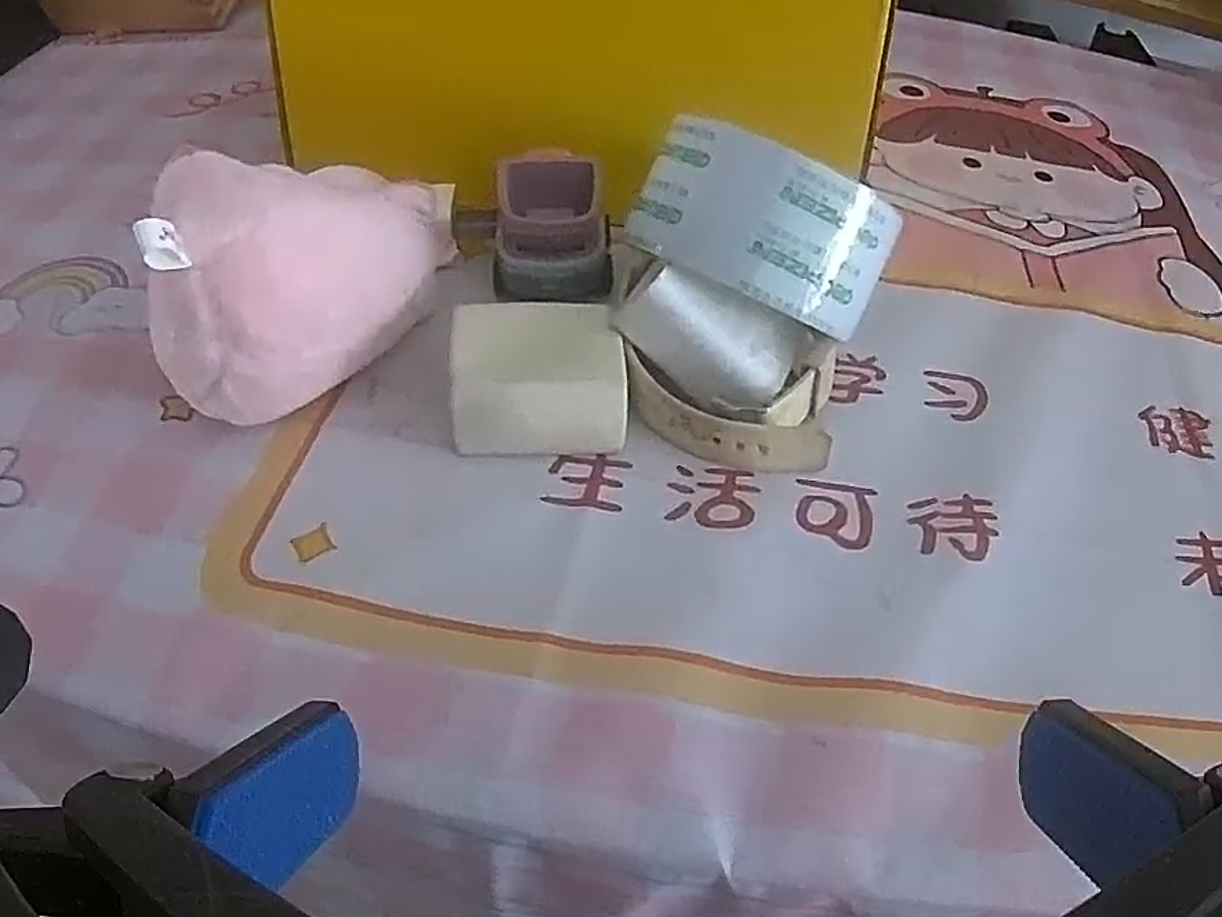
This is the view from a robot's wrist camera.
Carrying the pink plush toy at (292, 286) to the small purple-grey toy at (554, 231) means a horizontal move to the right in the frame.
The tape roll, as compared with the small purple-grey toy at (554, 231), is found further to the right in the image.
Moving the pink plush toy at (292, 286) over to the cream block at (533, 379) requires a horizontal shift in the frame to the right.
